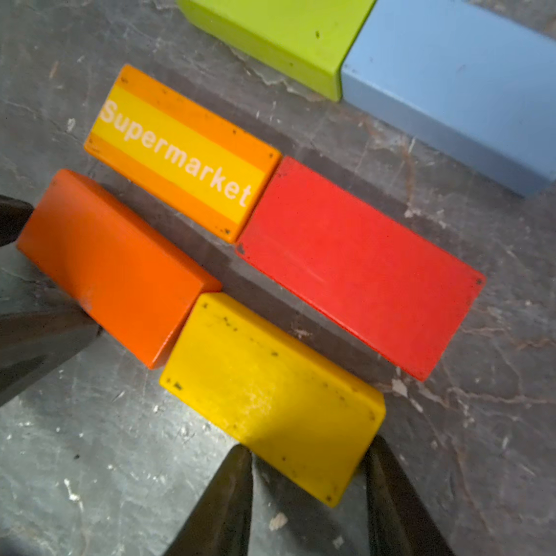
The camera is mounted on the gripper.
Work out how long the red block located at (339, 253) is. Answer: 6.0 cm.
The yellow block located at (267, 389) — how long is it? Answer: 5.9 cm.
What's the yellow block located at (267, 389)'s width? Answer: 3.1 cm.
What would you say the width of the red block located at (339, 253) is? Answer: 2.8 cm.
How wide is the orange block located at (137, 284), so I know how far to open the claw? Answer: 3.2 cm.
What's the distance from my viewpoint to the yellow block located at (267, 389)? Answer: 9.1 cm.
